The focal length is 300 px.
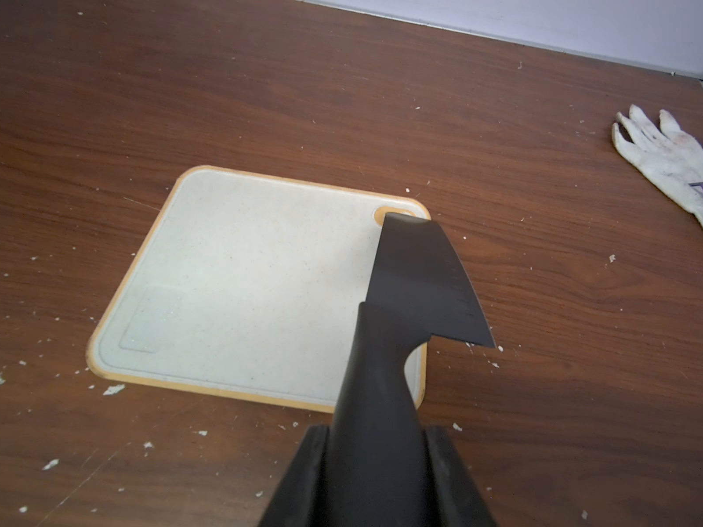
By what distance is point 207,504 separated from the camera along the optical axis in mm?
201

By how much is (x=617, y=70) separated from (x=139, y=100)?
0.754 metres

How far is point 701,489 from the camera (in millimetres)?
215

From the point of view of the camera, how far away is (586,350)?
26.2 centimetres

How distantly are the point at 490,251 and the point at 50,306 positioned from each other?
40.8cm

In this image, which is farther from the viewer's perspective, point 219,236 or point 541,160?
point 541,160

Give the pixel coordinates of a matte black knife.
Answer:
(421, 282)

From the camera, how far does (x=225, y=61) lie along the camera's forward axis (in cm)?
44.4

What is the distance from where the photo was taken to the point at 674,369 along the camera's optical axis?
25.6cm

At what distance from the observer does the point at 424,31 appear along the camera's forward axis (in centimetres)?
52.0

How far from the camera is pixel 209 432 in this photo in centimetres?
22.0

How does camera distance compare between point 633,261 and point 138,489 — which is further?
point 633,261

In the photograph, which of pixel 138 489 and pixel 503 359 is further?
pixel 503 359

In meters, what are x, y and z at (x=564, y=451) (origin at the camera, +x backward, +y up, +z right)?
(-0.224, -0.137, 0.166)

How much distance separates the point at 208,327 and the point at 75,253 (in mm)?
151

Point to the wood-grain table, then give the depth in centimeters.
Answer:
[524, 411], 23.7 centimeters

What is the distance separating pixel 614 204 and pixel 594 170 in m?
0.053

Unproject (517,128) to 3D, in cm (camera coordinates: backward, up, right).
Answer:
(-40.9, 17.7, 23.4)

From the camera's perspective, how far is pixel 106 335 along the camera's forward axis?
248 millimetres
